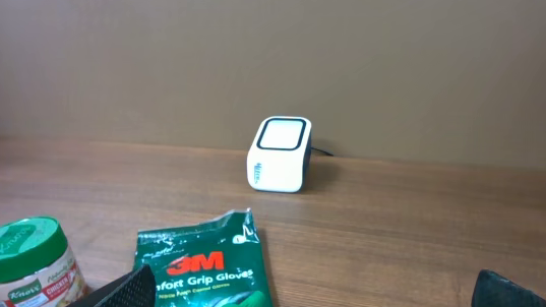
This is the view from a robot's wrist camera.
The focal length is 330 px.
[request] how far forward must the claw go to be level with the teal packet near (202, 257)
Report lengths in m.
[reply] Roughly 0.21 m.
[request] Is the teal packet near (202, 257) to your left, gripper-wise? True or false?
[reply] true
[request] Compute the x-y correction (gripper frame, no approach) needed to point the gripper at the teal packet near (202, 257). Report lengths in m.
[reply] Left by 0.12 m, down by 0.17 m.
